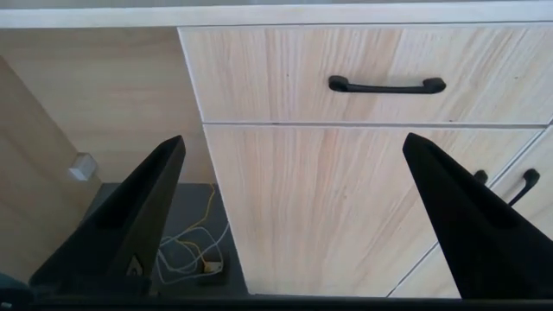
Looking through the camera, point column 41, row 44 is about 853 mm away.
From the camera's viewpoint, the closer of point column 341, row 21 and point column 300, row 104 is point column 341, row 21.
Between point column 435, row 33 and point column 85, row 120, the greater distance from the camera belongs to point column 85, row 120.
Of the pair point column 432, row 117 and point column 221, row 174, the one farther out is point column 221, row 174.
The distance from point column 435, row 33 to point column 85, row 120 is 1198 mm.
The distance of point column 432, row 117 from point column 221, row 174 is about 303 mm.
